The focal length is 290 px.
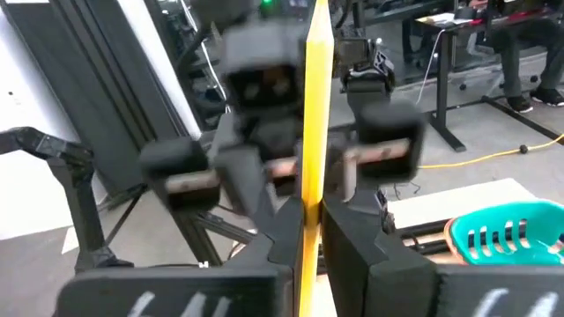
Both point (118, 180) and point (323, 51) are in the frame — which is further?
point (118, 180)

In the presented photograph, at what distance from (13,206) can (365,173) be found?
3.60 m

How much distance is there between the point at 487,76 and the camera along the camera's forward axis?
3275 mm

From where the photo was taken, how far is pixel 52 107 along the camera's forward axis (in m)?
2.50

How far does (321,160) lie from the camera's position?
0.10 meters

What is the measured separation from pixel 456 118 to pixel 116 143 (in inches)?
131.38

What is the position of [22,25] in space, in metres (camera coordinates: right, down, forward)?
(-2.093, -1.059, 2.249)

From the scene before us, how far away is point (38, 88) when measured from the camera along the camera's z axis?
2408mm

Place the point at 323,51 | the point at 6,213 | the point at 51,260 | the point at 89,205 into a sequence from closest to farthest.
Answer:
1. the point at 323,51
2. the point at 89,205
3. the point at 51,260
4. the point at 6,213

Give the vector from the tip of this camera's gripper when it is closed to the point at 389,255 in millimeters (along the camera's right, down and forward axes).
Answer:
(12, 3, -46)

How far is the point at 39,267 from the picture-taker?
2320 mm

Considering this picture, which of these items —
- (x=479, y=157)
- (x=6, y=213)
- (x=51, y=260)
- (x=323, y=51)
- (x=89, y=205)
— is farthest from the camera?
(x=6, y=213)

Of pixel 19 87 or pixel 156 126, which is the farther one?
pixel 156 126

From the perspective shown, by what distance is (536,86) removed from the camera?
8.558ft

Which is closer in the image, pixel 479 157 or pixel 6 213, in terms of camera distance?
pixel 479 157

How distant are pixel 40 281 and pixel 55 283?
0.18 metres

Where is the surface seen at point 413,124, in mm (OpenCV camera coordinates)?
(76, -21, 171)

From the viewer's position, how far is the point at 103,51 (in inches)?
100.22

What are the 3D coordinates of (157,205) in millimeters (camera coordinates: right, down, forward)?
(-1235, 444, 2715)

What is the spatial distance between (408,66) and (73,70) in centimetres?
342.2

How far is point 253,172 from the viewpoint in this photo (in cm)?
17.5

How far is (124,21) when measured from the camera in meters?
2.68

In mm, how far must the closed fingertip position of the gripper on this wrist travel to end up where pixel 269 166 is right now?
86

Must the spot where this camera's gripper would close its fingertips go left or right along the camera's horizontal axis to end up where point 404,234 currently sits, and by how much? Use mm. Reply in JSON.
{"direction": "right", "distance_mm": 265}

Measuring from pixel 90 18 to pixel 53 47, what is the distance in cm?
39.3

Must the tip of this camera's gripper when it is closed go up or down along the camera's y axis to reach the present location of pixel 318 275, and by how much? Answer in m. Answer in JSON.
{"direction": "down", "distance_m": 0.247}

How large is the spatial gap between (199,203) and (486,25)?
254.6 centimetres
